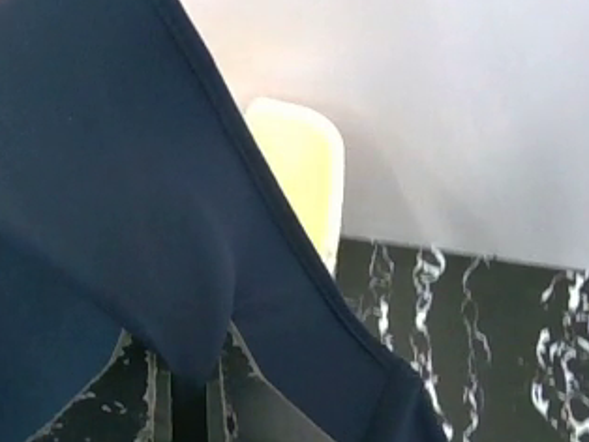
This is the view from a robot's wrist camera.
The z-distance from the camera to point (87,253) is 11 cm.
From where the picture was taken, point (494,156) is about 62 cm away.
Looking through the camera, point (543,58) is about 53 cm away.
